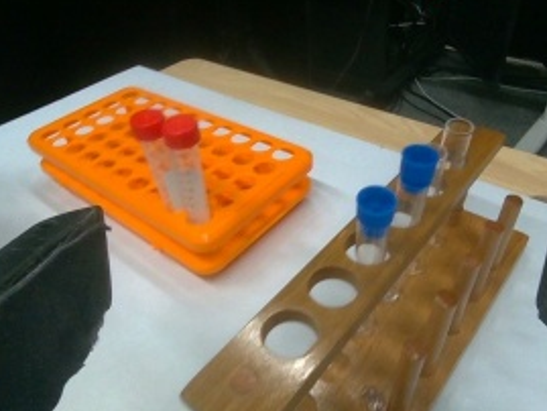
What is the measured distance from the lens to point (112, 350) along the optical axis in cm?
27.7

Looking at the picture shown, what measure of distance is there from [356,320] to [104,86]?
52.9cm

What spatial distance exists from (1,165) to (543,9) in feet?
6.867

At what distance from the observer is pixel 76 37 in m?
1.185

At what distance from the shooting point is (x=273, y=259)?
0.325 metres

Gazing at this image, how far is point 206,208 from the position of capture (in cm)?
28.4

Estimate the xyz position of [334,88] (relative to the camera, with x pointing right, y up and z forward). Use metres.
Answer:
(0.242, 0.463, 1.741)

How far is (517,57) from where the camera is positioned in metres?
1.971

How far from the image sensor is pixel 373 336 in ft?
0.827

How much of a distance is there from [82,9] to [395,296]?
122.8cm

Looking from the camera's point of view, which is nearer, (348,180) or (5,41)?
(348,180)

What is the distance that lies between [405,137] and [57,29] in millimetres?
1027

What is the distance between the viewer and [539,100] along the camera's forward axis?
1.714 m

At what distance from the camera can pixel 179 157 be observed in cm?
25.2

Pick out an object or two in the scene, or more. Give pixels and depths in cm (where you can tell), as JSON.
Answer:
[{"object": "wooden rack", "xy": [356, 330]}, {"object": "orange tube rack", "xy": [255, 171], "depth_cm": 33.8}]

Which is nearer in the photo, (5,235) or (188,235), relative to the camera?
(188,235)

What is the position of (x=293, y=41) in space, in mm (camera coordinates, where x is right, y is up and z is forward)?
(74, 588, 1574)

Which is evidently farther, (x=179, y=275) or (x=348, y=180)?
(x=348, y=180)
